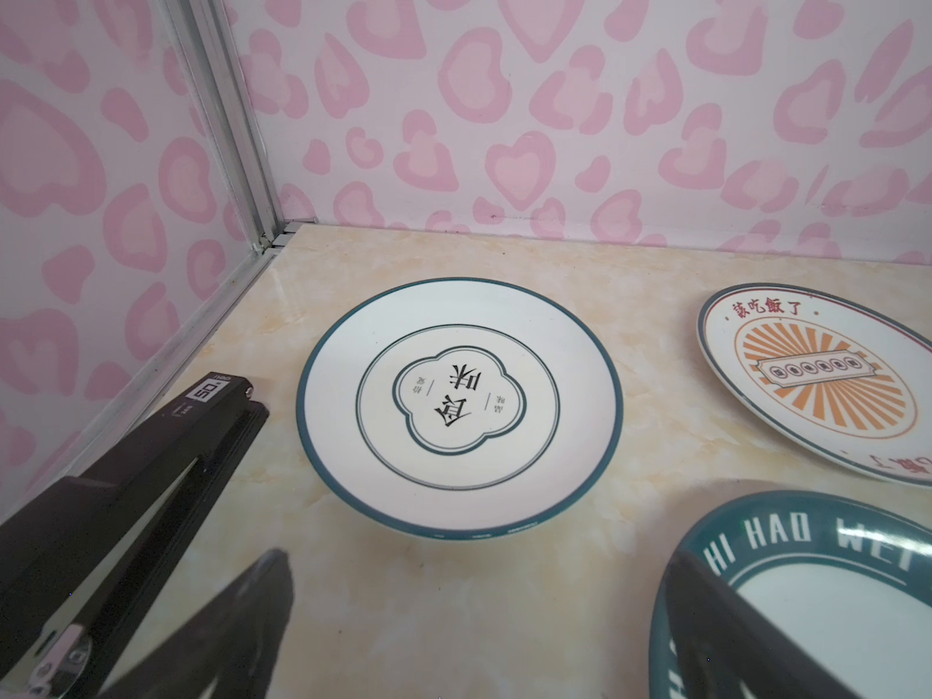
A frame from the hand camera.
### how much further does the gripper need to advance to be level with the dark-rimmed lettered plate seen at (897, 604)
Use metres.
0.046

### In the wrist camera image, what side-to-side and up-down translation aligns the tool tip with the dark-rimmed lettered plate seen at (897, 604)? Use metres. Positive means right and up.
0.194, -0.089

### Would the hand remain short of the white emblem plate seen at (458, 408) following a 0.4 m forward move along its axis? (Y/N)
N

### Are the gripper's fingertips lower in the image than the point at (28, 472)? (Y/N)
Y

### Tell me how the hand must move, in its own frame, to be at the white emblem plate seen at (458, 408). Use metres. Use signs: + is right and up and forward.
-0.008, -0.058, 0.148

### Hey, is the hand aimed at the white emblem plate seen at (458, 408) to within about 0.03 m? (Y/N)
N

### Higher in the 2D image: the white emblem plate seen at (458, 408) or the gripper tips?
the white emblem plate seen at (458, 408)

